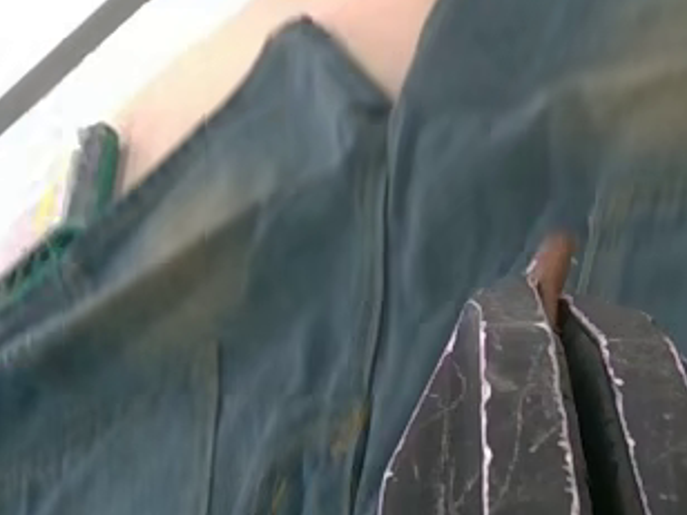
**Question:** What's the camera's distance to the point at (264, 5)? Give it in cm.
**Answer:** 58.6 centimeters

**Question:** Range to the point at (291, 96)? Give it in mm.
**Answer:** 451 millimeters

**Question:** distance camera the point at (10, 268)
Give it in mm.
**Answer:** 571 millimeters

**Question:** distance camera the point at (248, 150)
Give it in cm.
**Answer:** 45.5 centimeters

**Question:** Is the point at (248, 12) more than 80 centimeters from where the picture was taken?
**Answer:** No

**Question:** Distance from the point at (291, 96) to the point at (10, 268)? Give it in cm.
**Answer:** 22.8 centimeters

